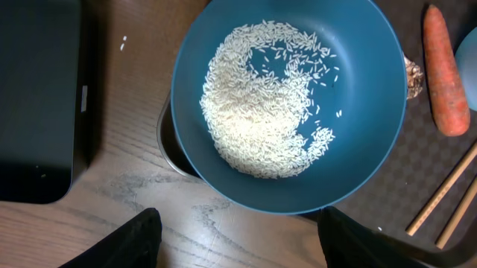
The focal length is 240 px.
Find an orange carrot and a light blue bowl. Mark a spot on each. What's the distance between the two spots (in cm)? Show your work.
Orange carrot: pixel (451, 112), depth ≈ 24.5 cm
Light blue bowl: pixel (348, 21), depth ≈ 21.5 cm
Gap in the image plane ≈ 14.2 cm
Depth gap = 24.5 − 21.5 = 3.0 cm
Straight-line distance = √(gap in the image plane² + depth gap²) = √(14.2² + 3.0²) = 14.5 cm
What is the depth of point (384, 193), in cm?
28.0
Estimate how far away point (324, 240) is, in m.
0.09
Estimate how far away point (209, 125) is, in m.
0.23
